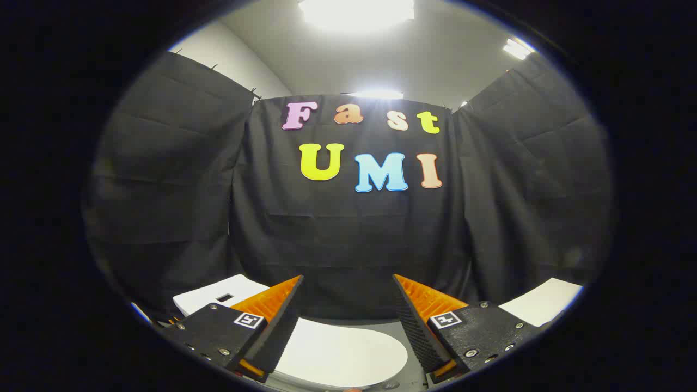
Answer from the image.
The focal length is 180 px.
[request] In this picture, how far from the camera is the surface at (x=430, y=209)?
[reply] Around 1.164 metres
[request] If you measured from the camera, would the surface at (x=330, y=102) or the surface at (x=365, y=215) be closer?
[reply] The surface at (x=365, y=215)
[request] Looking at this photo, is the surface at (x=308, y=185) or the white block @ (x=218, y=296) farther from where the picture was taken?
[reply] The surface at (x=308, y=185)
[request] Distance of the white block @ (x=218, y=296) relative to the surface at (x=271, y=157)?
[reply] Around 1.099 metres
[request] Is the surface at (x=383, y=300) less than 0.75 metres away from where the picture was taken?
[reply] No
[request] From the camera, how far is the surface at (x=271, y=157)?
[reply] Around 1.169 metres
